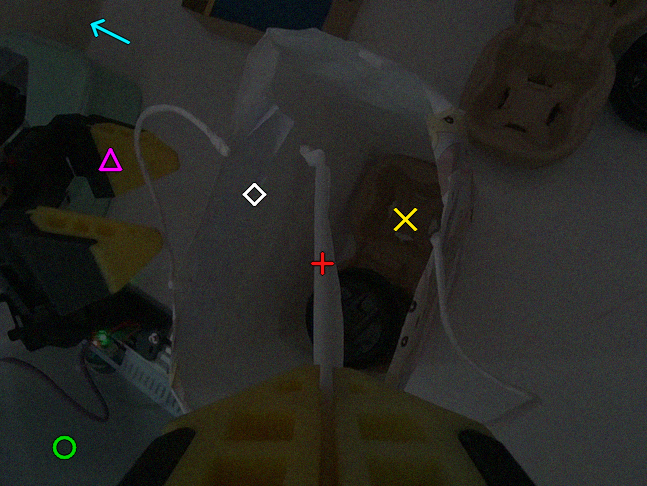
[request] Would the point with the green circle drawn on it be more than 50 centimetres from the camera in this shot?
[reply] yes
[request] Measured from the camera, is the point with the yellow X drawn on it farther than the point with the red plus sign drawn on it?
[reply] yes
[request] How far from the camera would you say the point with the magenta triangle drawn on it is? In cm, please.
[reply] about 29.6 centimetres
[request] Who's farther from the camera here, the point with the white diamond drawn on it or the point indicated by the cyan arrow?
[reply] the point indicated by the cyan arrow
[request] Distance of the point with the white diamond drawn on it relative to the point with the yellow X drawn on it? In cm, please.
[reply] about 22.7 centimetres
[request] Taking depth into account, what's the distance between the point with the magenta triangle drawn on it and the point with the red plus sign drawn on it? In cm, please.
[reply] about 24.9 centimetres
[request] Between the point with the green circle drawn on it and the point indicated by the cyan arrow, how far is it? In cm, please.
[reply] about 68.0 centimetres
